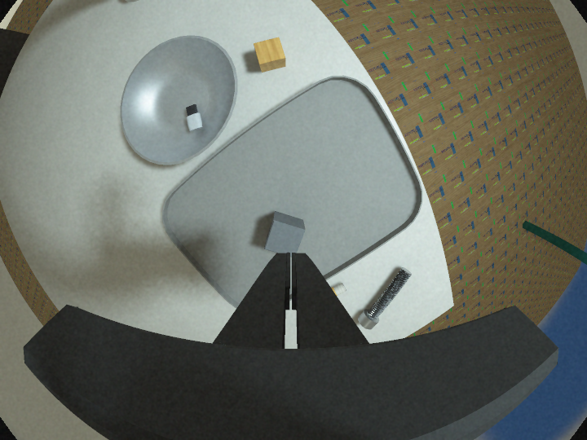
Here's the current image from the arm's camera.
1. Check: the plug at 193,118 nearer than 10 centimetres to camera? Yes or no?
no
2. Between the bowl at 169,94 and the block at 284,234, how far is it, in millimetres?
222 millimetres
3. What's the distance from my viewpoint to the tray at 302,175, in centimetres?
25.0 centimetres
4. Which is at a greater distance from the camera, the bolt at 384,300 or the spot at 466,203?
the spot at 466,203
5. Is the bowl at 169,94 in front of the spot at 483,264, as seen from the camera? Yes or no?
yes
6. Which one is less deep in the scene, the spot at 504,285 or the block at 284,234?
the block at 284,234
